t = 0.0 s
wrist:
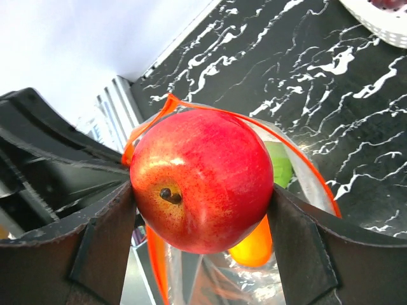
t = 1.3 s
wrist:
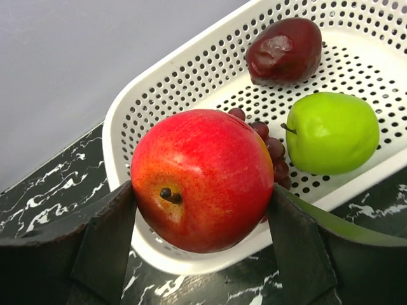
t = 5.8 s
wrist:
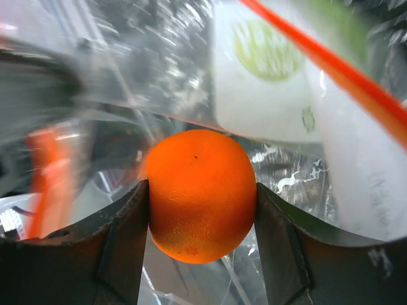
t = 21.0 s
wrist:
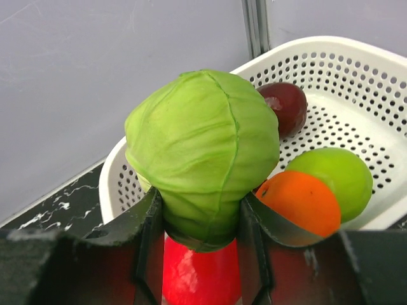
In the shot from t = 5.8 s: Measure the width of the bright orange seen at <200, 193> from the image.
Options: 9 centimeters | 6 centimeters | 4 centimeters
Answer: 6 centimeters
